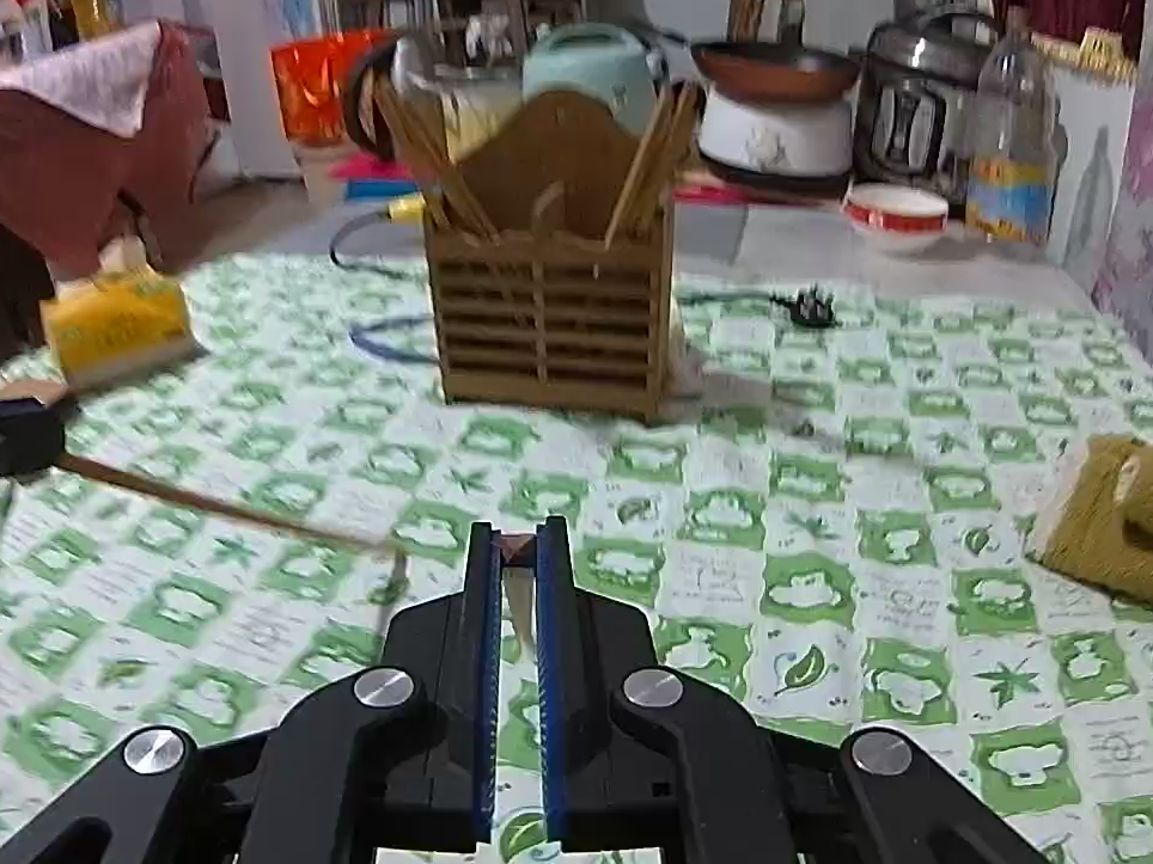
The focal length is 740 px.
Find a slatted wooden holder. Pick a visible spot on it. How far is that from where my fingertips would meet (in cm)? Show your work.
Where the fingertips would meet: at (526, 560), depth ≈ 12.9 cm
Slatted wooden holder: at (542, 312), depth ≈ 44.4 cm
Ahead = object depth − fingertip depth = 44.4 − 12.9 = 31.5 cm
Right of the fingertips ≈ 1.2 cm
Down from the fingertips ≈ -6.4 cm
Distance = √(ahead² + right² + down²) = √(31.5² + 1.2² + (-6.4)²) = 32.2 cm
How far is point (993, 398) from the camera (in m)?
0.440
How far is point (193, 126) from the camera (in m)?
2.034
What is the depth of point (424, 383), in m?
0.511
